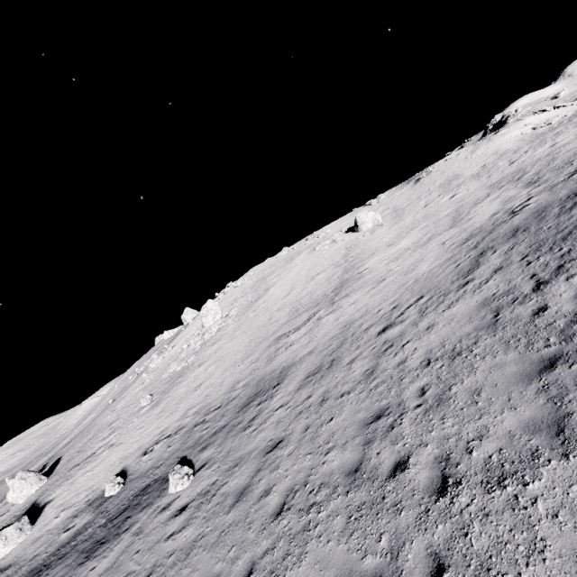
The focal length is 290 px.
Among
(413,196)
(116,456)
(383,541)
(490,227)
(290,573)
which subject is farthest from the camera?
(413,196)

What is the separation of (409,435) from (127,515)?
12.8m

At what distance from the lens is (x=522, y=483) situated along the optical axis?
4598 millimetres

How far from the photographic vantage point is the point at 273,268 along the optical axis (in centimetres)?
4475

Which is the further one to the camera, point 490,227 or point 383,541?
point 490,227

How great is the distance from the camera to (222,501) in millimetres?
9141

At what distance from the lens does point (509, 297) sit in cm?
941

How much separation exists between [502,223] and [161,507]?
21161mm

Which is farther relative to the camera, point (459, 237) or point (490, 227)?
point (459, 237)

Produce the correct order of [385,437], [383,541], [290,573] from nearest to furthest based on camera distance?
1. [383,541]
2. [290,573]
3. [385,437]

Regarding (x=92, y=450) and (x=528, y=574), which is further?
(x=92, y=450)

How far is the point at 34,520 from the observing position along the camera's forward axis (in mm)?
19172

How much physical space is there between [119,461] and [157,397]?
8518mm

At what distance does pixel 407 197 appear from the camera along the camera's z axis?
4006cm

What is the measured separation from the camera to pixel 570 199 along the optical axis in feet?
43.7

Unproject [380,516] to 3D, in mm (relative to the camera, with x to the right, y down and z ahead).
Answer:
(1764, 4389, 5562)

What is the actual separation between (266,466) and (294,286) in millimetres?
24044

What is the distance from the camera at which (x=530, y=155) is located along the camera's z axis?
25516 mm

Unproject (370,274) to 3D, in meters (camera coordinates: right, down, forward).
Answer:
(6.45, -1.10, 22.80)

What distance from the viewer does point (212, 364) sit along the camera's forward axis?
86.6 feet

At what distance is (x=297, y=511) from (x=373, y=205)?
47.7 metres

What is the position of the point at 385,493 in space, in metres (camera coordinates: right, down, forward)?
(1.99, 4.21, 5.92)

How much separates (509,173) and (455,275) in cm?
1775
